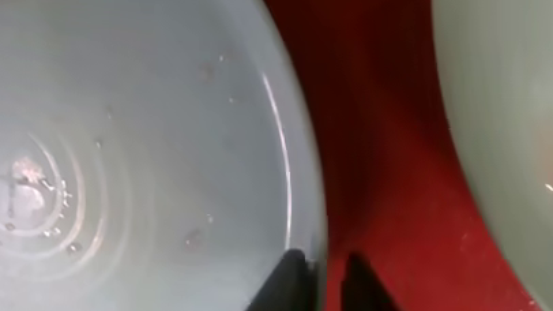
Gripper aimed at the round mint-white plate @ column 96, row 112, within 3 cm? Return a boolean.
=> False
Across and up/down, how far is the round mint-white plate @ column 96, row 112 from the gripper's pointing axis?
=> Left: 5.7 cm and up: 2.4 cm.
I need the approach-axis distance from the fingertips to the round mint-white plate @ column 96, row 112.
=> Roughly 2.9 cm.
